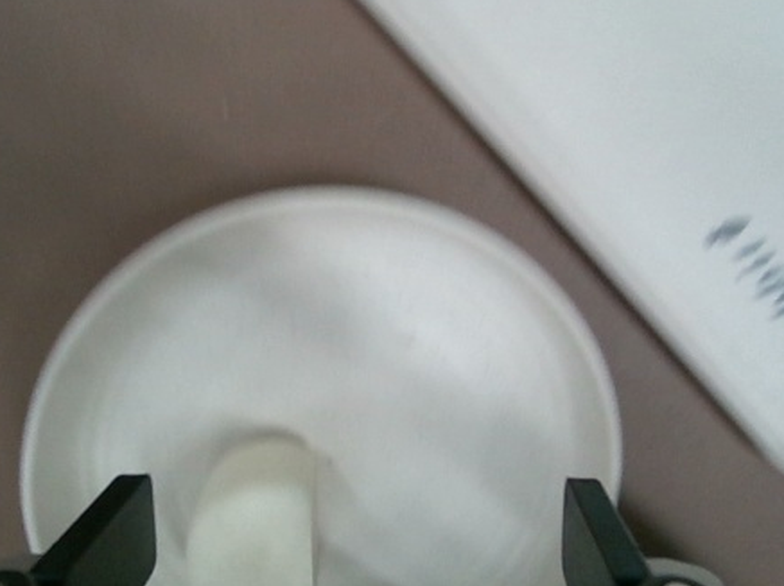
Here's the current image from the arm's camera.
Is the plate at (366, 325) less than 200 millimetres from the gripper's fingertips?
yep
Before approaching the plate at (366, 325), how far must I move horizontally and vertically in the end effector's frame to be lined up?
left by 2 millimetres, then up by 32 millimetres
